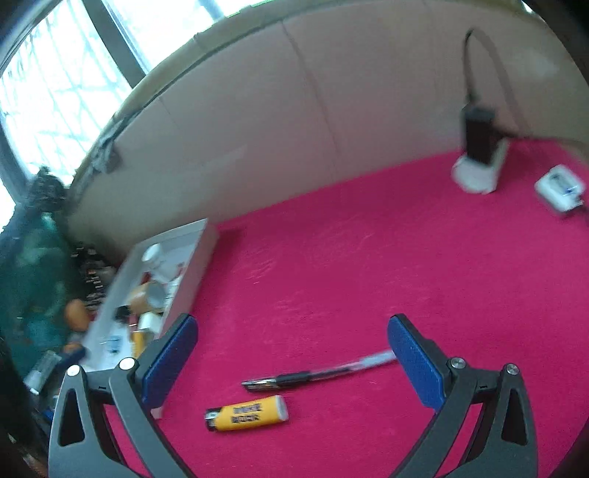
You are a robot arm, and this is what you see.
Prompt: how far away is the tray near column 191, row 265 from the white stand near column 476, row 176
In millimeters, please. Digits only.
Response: 381

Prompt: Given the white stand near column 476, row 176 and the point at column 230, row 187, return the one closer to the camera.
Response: white stand near column 476, row 176

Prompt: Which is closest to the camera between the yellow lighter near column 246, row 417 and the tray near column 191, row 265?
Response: yellow lighter

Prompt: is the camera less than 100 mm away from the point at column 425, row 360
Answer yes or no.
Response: Yes.

